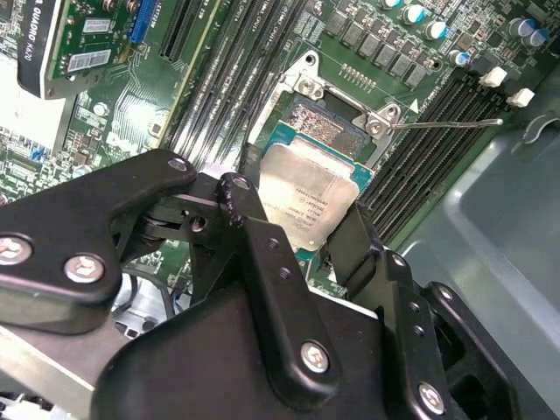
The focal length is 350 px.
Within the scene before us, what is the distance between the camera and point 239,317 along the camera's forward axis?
70 millimetres

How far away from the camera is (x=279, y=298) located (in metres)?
0.07

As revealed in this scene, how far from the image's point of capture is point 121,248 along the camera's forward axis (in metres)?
0.09

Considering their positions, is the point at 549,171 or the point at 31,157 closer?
the point at 549,171

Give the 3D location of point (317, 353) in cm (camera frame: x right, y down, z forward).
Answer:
(0.7, 2.6, 6.2)

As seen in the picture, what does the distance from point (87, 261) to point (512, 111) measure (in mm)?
228

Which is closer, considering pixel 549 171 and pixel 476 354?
pixel 476 354

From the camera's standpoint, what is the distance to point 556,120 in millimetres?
179

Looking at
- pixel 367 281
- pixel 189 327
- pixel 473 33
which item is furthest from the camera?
pixel 473 33

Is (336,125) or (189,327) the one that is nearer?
(189,327)

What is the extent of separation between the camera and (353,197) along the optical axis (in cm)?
14.5

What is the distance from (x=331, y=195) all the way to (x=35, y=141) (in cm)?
18.5

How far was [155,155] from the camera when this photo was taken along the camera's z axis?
0.10 metres

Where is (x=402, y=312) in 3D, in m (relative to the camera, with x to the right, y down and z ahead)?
(0.032, 0.027, 0.088)

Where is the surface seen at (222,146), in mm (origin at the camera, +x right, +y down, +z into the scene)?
(-35, -38, 213)

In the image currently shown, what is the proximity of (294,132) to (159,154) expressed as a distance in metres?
0.05

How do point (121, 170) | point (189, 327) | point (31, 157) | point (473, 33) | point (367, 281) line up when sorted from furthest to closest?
point (31, 157)
point (473, 33)
point (367, 281)
point (121, 170)
point (189, 327)

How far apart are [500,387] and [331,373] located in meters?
0.06

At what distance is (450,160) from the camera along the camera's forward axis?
0.21 m

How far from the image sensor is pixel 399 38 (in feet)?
0.61

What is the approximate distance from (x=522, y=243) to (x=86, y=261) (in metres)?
0.18

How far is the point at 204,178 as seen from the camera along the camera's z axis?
114mm

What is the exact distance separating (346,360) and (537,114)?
194 millimetres
